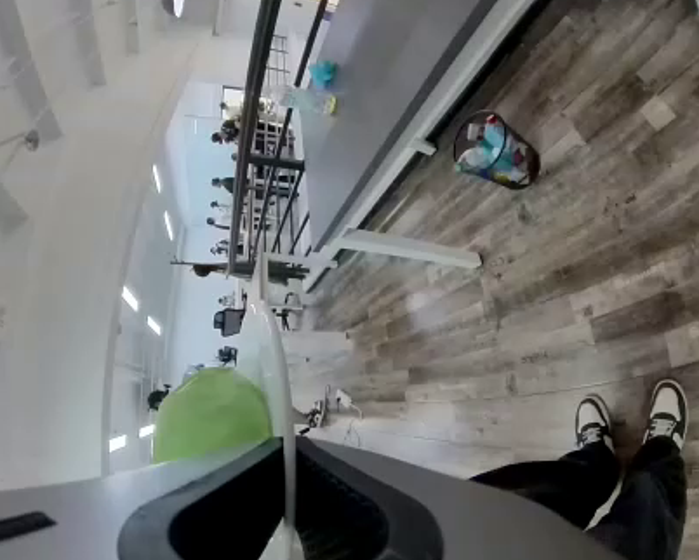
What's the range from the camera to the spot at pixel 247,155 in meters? Roughly 1.34 m
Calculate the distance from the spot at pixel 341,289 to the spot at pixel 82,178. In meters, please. Roughly 3.33 m
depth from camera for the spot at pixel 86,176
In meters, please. Roughly 2.11 m
